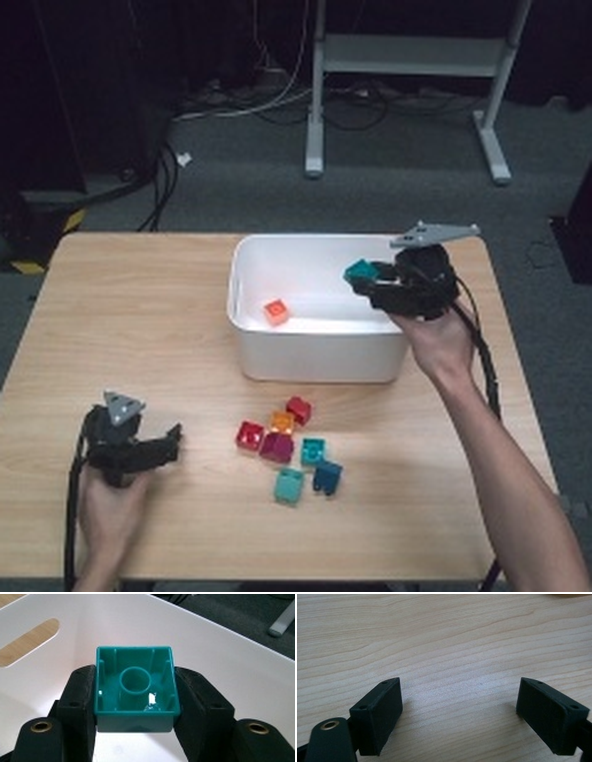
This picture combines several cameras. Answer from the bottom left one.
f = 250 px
Checking: how far is the spot at (257, 625) from my camera right now?
a) 1554 mm b) 2778 mm
-> a)
what is distance of the spot at (77, 746) to the camera
a) 75 mm b) 23 mm c) 42 mm d) 13 mm
-> a)
Is the separation between the spot at (273, 696) and the camera under 100 mm?
a) No b) Yes
-> a)
How much farther away does the spot at (266, 681) sit than the spot at (194, 700)?
a) 267 mm b) 128 mm
-> b)
The spot at (257, 625) from the spot at (194, 700), distance?
a) 1627 mm b) 839 mm
-> a)
the camera and the spot at (170, 607) more than 400 mm apart?
a) Yes b) No
-> b)
Quick sanity check: the spot at (156, 605) more than 100 mm out from the camera?
a) Yes b) No
-> a)
